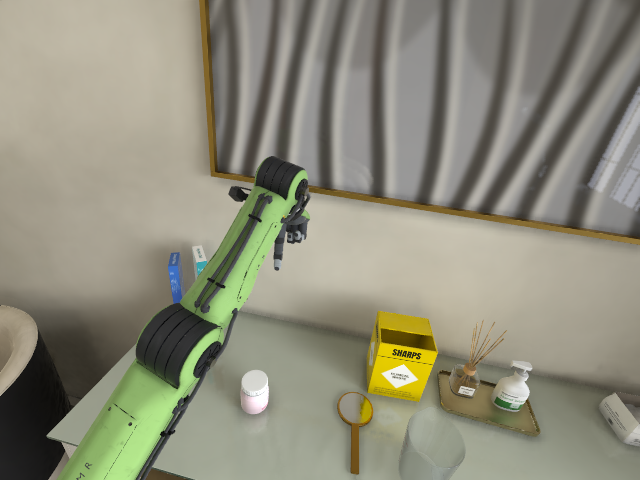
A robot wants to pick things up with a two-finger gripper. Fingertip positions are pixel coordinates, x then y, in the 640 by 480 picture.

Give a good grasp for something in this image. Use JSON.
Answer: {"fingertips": [[237, 390], [272, 387]]}

